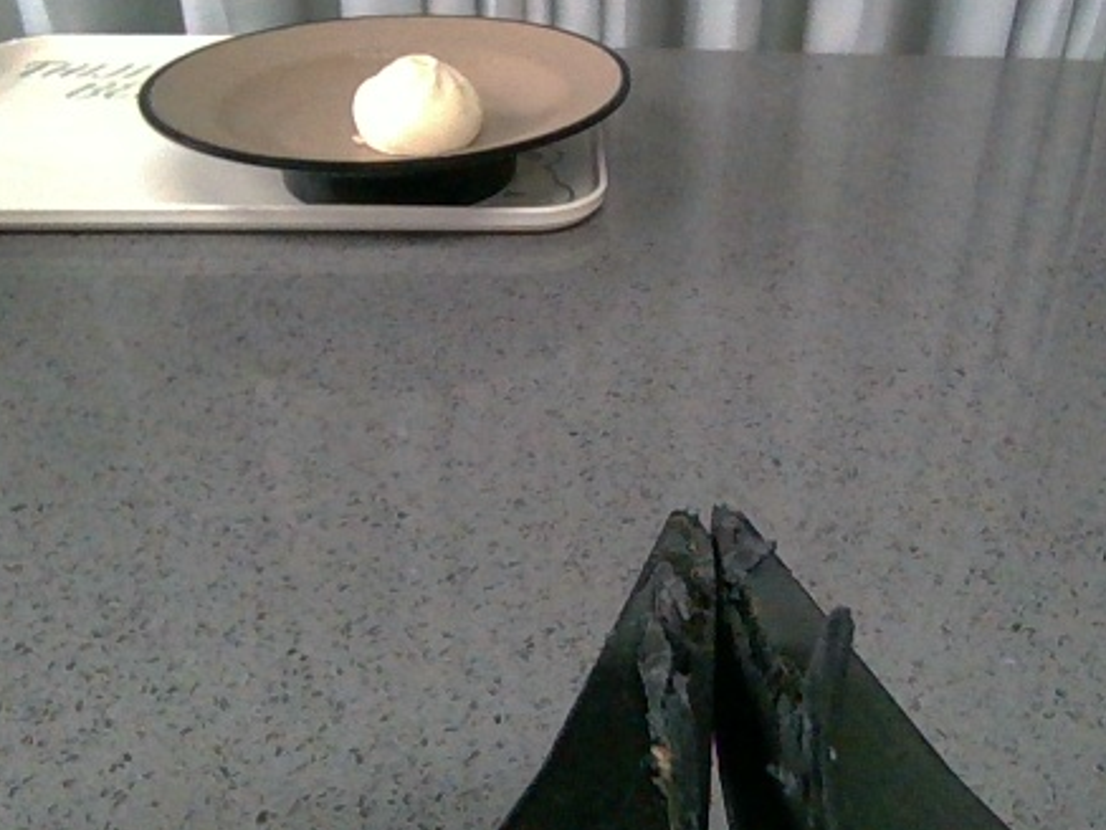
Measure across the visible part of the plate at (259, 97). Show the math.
True span ≈ 21.7 cm
Edges: (140, 97), (623, 97)
Span in the image = 623 − 140 = 483 px
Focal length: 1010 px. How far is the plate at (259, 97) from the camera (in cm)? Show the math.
Distance from the camera = focal length × true span / span in the image = 1010 × 21.7 / 483 = 45.4 cm
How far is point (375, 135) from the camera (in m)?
0.447
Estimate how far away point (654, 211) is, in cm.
47.5
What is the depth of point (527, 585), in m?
0.266
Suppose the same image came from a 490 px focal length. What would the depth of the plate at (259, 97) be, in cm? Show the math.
Distance from the camera = focal length × true span / span in the image = 490 × 21.7 / 483 = 22.0 cm
